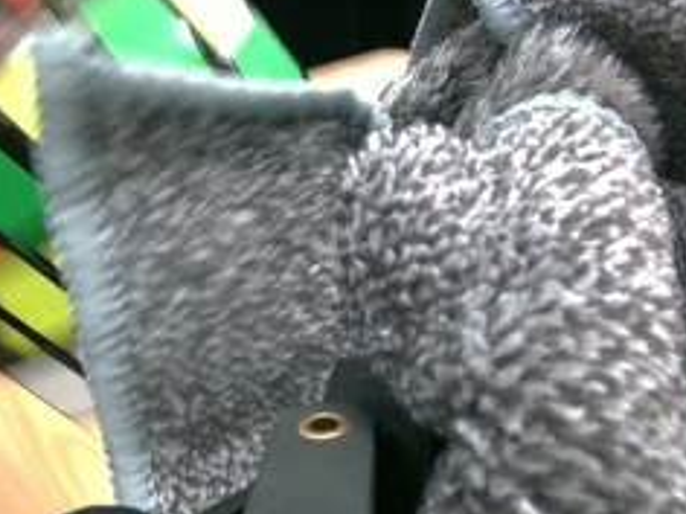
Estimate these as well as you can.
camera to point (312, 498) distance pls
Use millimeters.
Maybe 63 mm.
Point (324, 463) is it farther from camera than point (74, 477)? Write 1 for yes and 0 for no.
0
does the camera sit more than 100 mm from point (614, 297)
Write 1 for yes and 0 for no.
0
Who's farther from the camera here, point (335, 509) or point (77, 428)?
Point (77, 428), by depth.
